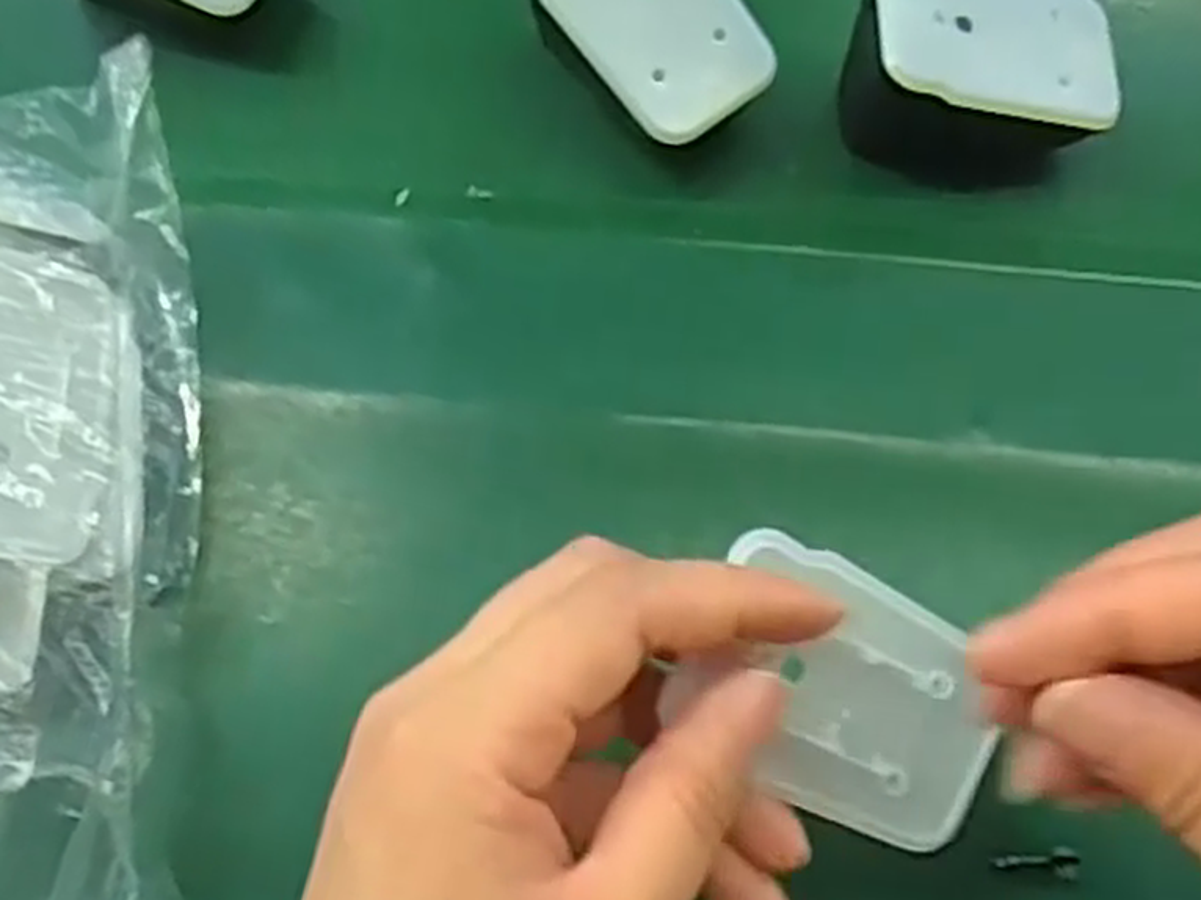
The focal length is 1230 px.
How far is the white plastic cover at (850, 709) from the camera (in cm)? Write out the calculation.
Endpoints: (668, 669), (965, 818)
Actual size ≈ 6.4 cm
Size in pixels = √((965 − 668)² + (818 − 669)²) = 332 px
Distance from the camera = focal length × actual size / size in pixels = 1230 × 6.4 / 332 = 23.7 cm
